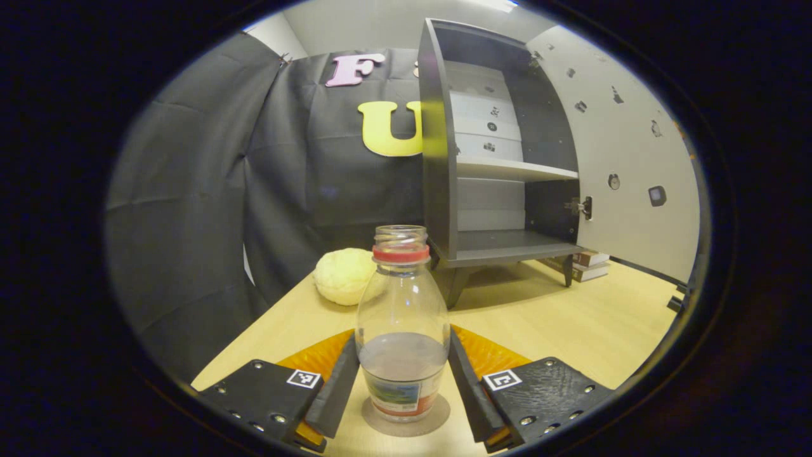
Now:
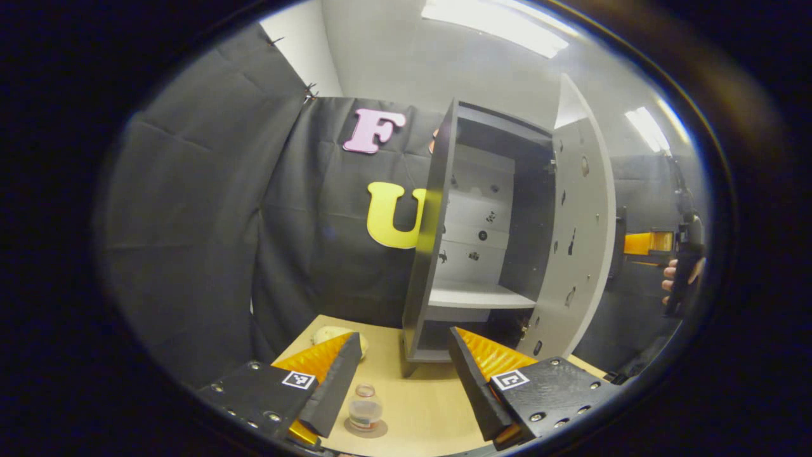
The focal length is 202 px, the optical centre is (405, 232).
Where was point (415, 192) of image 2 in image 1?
[408, 104]
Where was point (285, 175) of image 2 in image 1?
[269, 118]
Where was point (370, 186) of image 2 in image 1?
[361, 107]
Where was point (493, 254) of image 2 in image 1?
[509, 144]
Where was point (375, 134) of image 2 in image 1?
[357, 70]
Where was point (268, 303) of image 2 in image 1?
[266, 258]
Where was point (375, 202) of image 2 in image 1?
[368, 118]
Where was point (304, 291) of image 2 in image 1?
[303, 232]
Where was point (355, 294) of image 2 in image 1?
[363, 220]
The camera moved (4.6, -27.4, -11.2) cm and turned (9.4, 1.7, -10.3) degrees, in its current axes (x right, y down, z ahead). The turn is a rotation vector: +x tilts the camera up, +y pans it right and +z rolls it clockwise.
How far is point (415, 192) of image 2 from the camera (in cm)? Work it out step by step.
In image 1: (408, 104)
Lens distortion: too large to triangulate
Estimated depth: about 92.3 cm
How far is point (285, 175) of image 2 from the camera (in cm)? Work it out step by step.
In image 1: (269, 118)
Lens distortion: too large to triangulate
Estimated depth: about 82.1 cm
